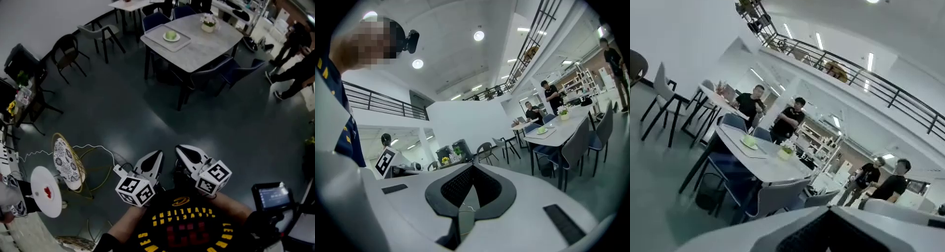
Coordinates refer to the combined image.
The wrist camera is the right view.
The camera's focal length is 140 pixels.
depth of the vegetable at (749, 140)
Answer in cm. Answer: ~109.5 cm
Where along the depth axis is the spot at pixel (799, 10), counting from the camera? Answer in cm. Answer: ~474.1 cm
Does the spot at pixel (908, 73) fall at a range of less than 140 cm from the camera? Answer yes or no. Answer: No
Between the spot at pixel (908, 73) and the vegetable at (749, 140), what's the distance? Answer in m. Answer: ~4.571 m
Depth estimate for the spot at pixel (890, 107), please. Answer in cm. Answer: ~296.9 cm
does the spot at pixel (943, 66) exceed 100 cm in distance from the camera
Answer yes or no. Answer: Yes
